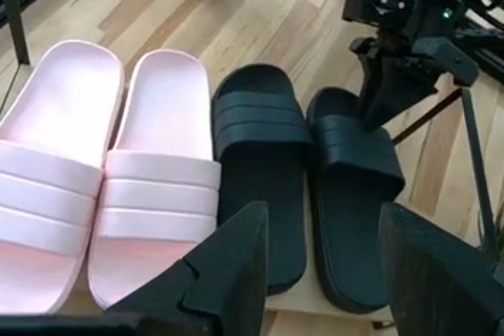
Input: The arm must reach the pink slide at pixel 20,212, starting from the black slide at pixel 355,175; which direction across the image is that, right or left? Format: JSON
Output: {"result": "left"}
Input: To get the pink slide at pixel 20,212 sliding away from the black slide at pixel 355,175, which side of it do I hit, left or right, camera view? Format: JSON
Output: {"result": "right"}
